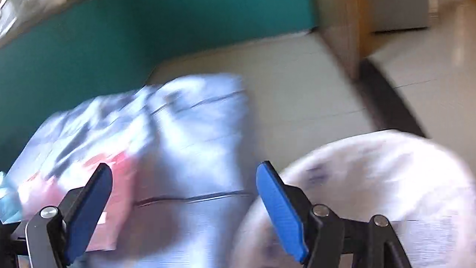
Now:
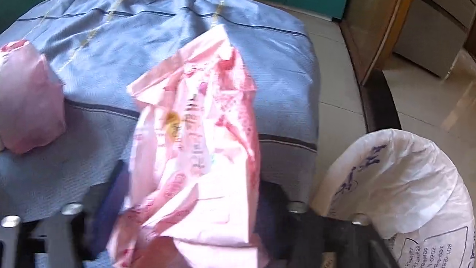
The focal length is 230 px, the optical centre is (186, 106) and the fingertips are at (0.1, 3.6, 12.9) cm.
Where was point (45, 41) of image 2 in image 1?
[52, 163]
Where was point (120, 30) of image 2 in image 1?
[102, 141]
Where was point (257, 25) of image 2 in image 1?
[196, 104]
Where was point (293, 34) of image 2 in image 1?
[231, 96]
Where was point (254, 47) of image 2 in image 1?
[191, 128]
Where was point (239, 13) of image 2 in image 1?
[182, 97]
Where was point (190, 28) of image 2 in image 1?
[147, 126]
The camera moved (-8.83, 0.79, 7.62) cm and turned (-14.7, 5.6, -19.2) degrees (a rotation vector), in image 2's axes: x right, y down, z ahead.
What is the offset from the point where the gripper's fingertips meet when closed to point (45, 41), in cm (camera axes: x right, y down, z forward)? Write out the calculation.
Match in image 1: (52, 163)
Lens distortion: too large to triangulate
Depth by eye ≈ 25.7 cm
Right of the camera ≈ -19.0 cm
Down from the camera ≈ -8.7 cm
From the fingertips = (right, down, depth) - fingertips = (-19.0, -8.7, 25.7) - (0.1, 3.6, 12.9) = (-19.1, -12.3, 12.8) cm
Between the fingers? no
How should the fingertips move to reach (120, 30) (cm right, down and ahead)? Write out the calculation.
Match in image 1: (102, 141)
Lens distortion: too large to triangulate
Depth by eye ≈ 26.5 cm
Right of the camera ≈ -8.2 cm
Down from the camera ≈ -9.4 cm
From the fingertips = (right, down, depth) - fingertips = (-8.2, -9.4, 26.5) - (0.1, 3.6, 12.9) = (-8.3, -13.0, 13.6) cm
Between the fingers? no
